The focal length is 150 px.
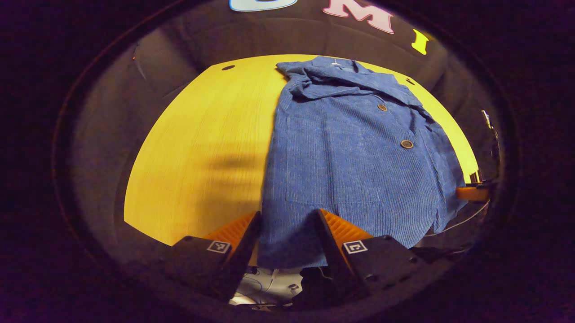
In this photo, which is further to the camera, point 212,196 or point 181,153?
point 181,153

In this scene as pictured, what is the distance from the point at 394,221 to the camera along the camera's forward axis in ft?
0.370

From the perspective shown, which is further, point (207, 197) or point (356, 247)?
point (207, 197)

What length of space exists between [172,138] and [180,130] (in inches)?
1.07

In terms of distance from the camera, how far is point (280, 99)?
0.232m

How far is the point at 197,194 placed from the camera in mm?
165

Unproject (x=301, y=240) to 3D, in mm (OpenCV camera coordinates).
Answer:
(14, 85, 124)

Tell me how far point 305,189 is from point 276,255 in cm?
8.7

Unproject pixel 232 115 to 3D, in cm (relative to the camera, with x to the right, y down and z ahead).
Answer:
(-10.2, -10.4, 24.1)

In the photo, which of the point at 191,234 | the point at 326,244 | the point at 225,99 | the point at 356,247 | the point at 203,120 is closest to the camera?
the point at 356,247

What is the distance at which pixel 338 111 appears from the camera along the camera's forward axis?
0.730 feet

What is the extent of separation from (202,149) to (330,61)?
1.775ft

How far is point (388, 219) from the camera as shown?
116mm

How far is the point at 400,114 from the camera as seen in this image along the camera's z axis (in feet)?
0.711

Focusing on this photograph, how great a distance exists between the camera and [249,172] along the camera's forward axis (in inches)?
7.03

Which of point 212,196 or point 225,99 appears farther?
point 225,99

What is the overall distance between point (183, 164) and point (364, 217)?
0.266m

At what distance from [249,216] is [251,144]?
0.119m

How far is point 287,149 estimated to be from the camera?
0.183 metres

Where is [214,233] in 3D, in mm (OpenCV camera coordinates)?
(-57, 62, 93)

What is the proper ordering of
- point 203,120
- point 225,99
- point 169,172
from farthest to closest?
point 225,99, point 203,120, point 169,172

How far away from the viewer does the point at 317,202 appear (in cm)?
14.5

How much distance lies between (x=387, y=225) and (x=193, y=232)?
0.231 metres
